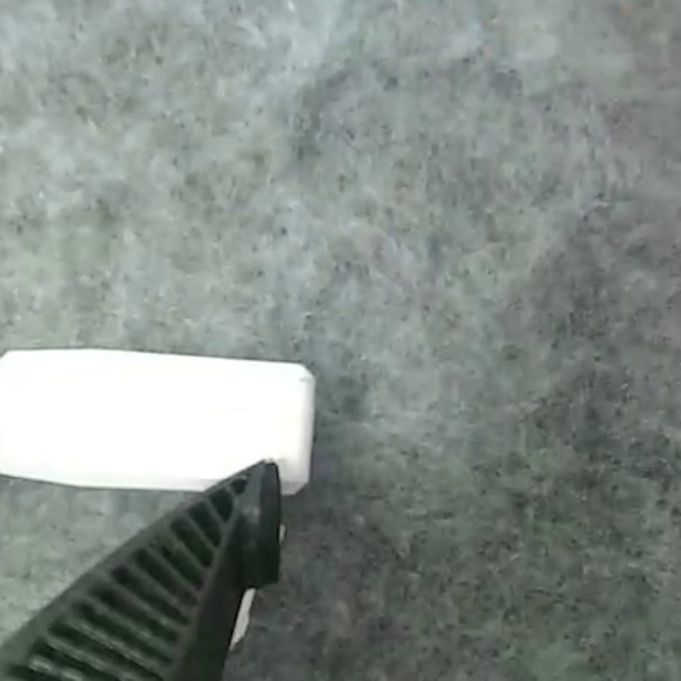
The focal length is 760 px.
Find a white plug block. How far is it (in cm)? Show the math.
Position in the image: (114, 420)
Endpoints: (126, 488), (133, 352)
Size in the image = sqrt((133 - 126)**2 + (488 - 352)**2) = 136 px
Real size ~ 2.4 cm
Distance from the camera = focal length * real size / size in the image = 760 * 2.4 / 136 = 13.4 cm
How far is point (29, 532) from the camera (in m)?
0.138
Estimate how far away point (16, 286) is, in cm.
14.3
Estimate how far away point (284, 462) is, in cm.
13.0
